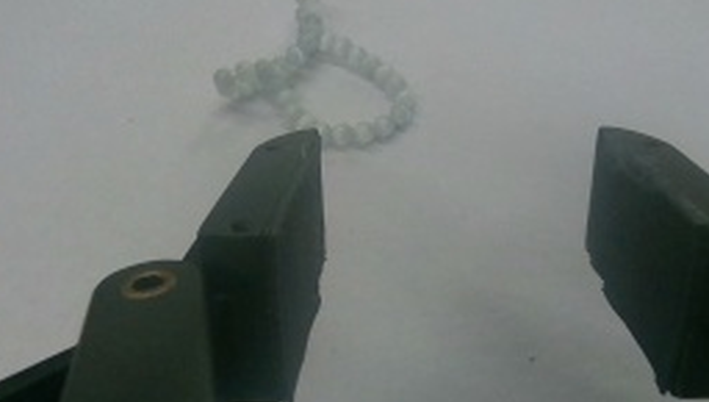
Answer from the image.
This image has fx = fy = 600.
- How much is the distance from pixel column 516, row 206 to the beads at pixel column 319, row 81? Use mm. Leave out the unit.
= 70
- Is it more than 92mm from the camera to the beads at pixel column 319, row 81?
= yes
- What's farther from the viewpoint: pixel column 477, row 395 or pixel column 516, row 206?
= pixel column 516, row 206
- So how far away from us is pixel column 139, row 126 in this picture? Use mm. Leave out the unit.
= 180
